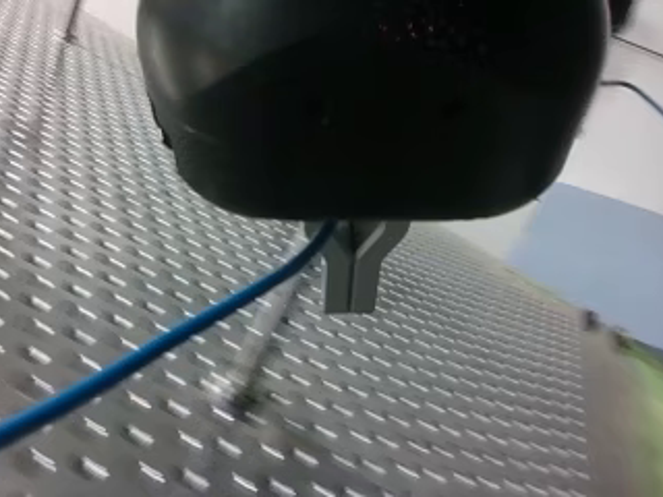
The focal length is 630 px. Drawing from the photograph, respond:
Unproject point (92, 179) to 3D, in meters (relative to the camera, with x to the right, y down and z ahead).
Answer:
(-0.126, -0.036, 0.327)

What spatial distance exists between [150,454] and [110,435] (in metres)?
0.012

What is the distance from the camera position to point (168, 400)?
0.654ft

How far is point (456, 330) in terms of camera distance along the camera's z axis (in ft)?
1.285

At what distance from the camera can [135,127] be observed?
0.445 meters

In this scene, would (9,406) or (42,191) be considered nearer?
(9,406)

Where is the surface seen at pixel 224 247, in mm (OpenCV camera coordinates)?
(-57, -1, 333)

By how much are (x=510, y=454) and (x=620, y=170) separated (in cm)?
106.8

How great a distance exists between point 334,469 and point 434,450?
0.201 feet

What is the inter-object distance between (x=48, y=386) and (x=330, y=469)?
93mm

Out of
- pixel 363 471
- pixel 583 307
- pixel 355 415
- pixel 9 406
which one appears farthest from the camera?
pixel 583 307

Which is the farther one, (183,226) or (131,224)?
(183,226)

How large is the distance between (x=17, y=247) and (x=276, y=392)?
0.372 feet

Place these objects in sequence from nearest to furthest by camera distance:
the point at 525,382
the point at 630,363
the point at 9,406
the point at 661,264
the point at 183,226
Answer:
the point at 9,406 → the point at 183,226 → the point at 525,382 → the point at 630,363 → the point at 661,264

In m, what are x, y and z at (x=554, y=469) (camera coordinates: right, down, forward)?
(0.101, 0.100, 0.289)

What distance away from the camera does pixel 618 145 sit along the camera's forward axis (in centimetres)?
121.3

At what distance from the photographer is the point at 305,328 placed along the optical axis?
11.57 inches

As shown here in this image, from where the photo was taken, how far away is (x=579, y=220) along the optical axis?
2.986 ft

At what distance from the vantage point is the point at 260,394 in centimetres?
22.7

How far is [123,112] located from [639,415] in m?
0.411

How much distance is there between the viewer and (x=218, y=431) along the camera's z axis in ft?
0.649

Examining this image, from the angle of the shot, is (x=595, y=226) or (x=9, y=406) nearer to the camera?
(x=9, y=406)

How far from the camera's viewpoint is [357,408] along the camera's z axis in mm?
253
